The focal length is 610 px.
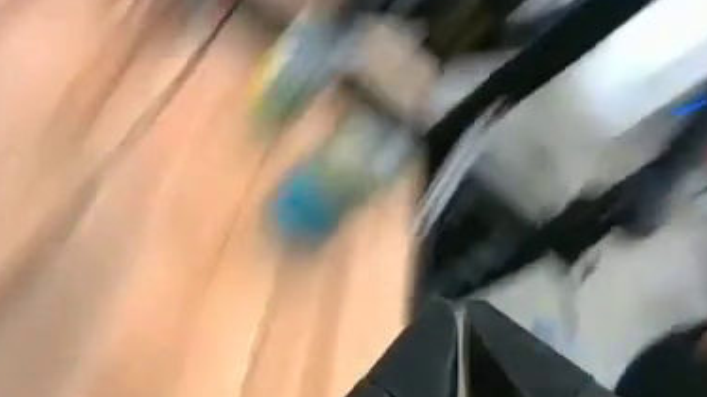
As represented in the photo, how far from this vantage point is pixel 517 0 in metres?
0.303

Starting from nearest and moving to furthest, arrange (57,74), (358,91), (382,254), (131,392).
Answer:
(131,392) < (57,74) < (382,254) < (358,91)

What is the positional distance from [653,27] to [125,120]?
3567 mm

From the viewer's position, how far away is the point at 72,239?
15.15 inches

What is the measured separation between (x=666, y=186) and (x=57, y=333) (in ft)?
2.175

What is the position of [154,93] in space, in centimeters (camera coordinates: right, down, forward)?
(-15.2, -8.0, 48.8)

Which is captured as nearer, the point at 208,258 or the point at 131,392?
the point at 131,392

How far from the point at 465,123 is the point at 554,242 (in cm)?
23.7

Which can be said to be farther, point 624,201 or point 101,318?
point 624,201

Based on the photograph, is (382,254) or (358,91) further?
(358,91)

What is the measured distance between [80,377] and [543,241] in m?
0.619

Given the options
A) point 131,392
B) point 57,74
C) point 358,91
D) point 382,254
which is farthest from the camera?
point 358,91

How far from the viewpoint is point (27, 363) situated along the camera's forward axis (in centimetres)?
33.3

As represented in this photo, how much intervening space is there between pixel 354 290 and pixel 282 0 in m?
0.317

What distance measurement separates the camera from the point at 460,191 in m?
0.766

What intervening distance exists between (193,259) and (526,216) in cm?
49.8

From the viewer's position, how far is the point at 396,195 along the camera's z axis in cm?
64.8

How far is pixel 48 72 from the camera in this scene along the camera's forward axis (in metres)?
0.433

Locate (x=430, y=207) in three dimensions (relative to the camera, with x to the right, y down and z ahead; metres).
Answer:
(0.086, 0.010, 0.674)

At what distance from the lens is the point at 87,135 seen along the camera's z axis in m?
0.430

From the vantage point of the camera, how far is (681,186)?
2.348ft

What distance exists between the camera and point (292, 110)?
0.580 m

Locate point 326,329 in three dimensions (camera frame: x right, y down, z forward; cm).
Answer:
(-2.1, 10.4, 48.7)
